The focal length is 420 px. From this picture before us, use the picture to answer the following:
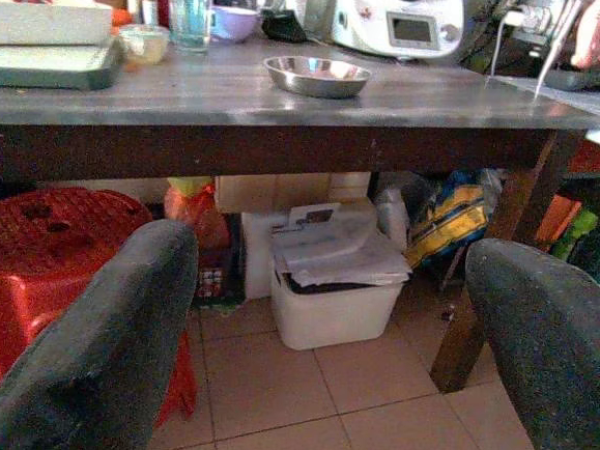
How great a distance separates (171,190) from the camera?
1116 mm

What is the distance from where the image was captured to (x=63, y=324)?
64mm

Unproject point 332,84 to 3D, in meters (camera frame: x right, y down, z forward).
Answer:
(0.041, -0.182, 0.543)

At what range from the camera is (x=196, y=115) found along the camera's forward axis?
0.474 meters

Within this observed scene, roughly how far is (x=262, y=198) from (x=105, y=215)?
44.1cm

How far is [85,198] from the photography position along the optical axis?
30.94 inches

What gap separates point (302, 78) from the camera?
0.536 m

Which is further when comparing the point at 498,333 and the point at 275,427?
the point at 275,427

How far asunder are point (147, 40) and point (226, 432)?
0.779m

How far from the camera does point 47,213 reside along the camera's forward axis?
2.436 ft

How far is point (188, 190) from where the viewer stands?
1.080m

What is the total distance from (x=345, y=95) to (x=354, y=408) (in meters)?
0.726

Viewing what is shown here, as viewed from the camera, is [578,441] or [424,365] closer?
[578,441]

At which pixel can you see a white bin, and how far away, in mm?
(333, 296), 1028 mm

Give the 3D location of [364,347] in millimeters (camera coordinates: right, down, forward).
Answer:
(172, 329, 1128)

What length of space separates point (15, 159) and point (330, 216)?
2.617 ft

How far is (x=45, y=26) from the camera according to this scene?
554mm

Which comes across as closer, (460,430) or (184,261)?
(184,261)
